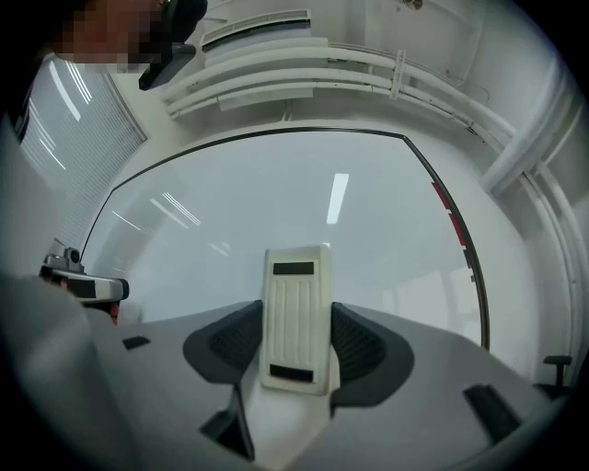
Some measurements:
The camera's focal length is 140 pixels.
What distance is the eraser from the camera at? Measure in centimetres.
=> 8.8 cm
Between the spot at (186,292) and the spot at (271,336), how far is it? Measure in centimetres.
=> 12.2 cm
Where in the image can you see the board?
=> (304,203)
Depth estimate for the spot at (176,158), please. Measure in centimetres.
=> 30.0 cm
